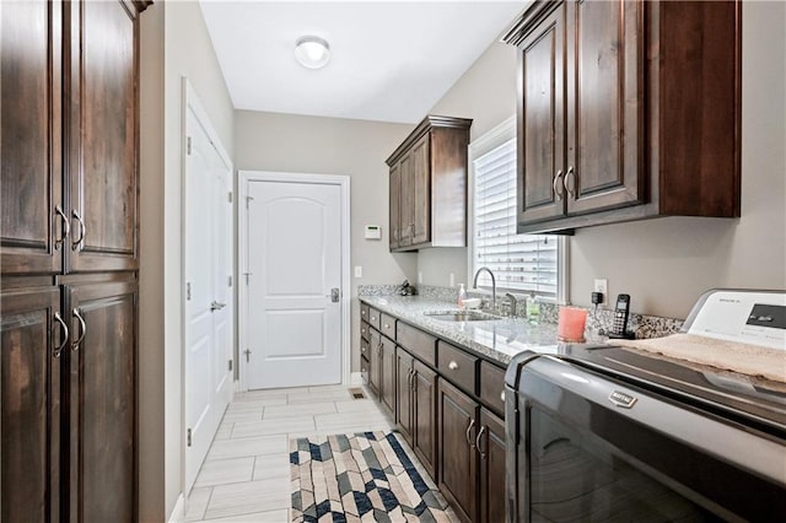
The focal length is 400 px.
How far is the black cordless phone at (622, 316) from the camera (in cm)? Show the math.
Edges: (622, 293), (622, 338)
True size parallel to the image plane: about 17.5 cm
Apparent size = 338 - 293 = 45 px
Depth = focal length * true size / apparent size = 400 * 17.5 / 45 = 155.6 cm
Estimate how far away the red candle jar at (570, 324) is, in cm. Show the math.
Edges: (572, 306), (572, 342)
True size parallel to the image plane: about 14.7 cm
Apparent size = 342 - 306 = 36 px
Depth = focal length * true size / apparent size = 400 * 14.7 / 36 = 163.3 cm
